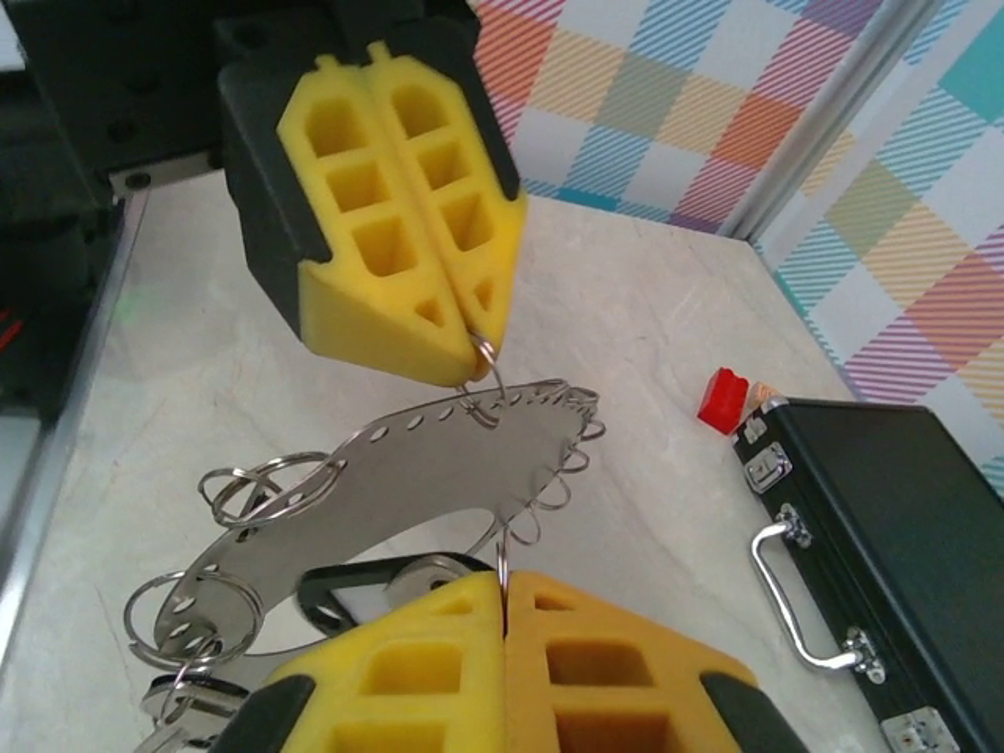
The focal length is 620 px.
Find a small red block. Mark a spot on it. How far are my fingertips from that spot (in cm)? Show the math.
Where the fingertips would meet: at (504, 611), depth ≈ 9.3 cm
Small red block: at (727, 391), depth ≈ 55.9 cm
Forward = object depth − fingertip depth = 55.9 − 9.3 = 46.6 cm
Right of the fingertips ≈ 21.0 cm
Down from the fingertips ≈ -2.4 cm
Distance = √(forward² + right² + down²) = √(46.6² + 21.0² + (-2.4)²) = 51.2 cm
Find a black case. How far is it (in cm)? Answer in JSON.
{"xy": [901, 565], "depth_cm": 41.8}
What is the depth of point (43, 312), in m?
0.377
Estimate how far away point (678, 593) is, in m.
0.422
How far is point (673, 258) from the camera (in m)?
0.732
